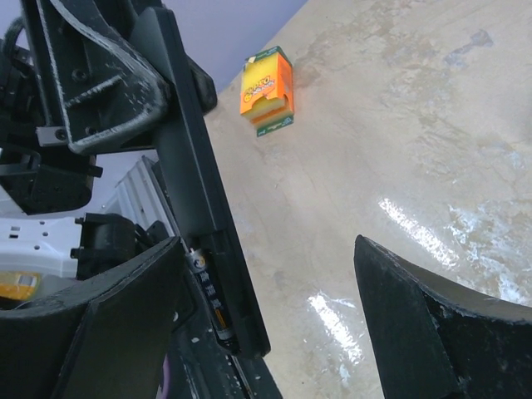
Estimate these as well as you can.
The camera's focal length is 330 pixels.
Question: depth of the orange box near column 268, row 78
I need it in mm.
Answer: Depth: 510 mm.

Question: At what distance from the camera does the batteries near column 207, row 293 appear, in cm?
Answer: That's 14.4 cm.

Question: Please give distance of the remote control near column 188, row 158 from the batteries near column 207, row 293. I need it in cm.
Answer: It's about 6.0 cm.

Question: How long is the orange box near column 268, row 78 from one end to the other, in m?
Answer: Best guess, 0.135 m.

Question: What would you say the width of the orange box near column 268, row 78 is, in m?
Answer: Maybe 0.086 m.

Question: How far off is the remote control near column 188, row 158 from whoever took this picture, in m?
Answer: Approximately 0.132 m.

